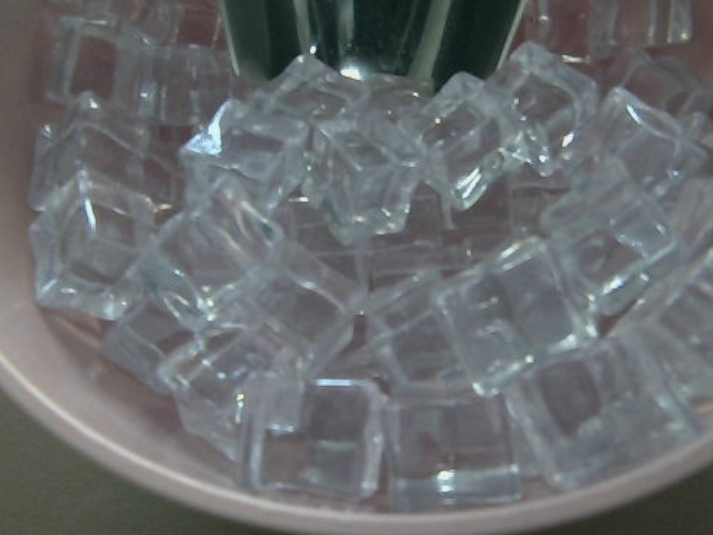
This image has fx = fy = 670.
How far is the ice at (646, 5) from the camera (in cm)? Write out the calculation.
Actual span ≈ 2.9 cm
Endpoints: (591, 5), (690, 5)
Span in pixels = 690 − 591 = 99 px
Depth = focal length × actual span / span in pixels = 670 × 2.9 / 99 = 19.6 cm
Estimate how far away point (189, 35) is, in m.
0.227
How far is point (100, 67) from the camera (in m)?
0.211
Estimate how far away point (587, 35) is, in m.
0.213
